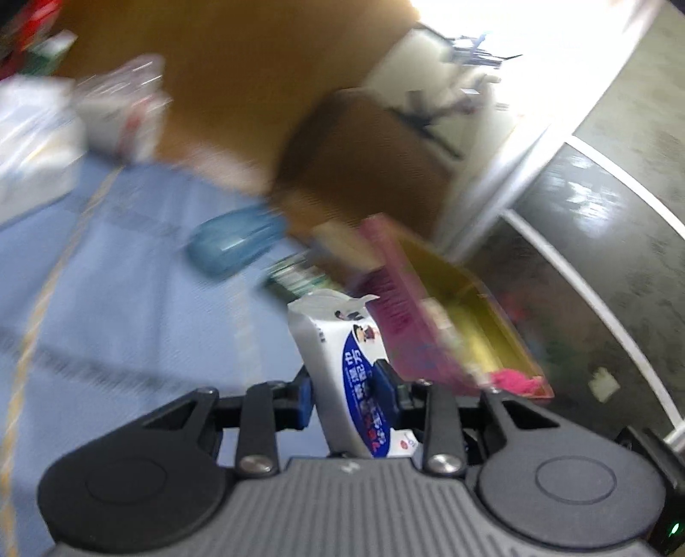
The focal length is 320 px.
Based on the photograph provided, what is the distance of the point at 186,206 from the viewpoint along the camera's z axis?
1.065 ft

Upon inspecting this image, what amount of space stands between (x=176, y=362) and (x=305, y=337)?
113mm

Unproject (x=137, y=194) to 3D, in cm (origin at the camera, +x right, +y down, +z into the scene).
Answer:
(-22.8, -10.4, 27.6)

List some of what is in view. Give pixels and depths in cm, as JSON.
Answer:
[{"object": "pink bin", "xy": [401, 314], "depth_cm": 35.6}, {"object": "brown wooden cabinet", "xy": [367, 158], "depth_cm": 53.2}, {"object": "blue bedsheet", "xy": [107, 300], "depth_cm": 17.1}]

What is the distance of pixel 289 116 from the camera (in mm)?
455

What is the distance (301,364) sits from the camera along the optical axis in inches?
10.11

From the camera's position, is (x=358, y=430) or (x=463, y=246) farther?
(x=463, y=246)

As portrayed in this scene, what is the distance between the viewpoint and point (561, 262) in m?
0.640

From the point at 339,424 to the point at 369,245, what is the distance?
0.348 meters

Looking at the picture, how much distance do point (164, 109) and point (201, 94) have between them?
0.060 meters

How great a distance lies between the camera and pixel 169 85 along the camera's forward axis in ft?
1.087

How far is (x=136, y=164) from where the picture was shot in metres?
0.301

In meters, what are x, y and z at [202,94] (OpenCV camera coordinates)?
(-0.215, -0.289, 0.365)

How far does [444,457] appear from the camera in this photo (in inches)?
2.38

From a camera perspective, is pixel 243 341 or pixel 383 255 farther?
pixel 383 255

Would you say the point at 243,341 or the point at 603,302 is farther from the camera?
the point at 603,302

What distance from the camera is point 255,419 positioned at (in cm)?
7.7

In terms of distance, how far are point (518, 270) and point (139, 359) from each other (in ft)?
2.565
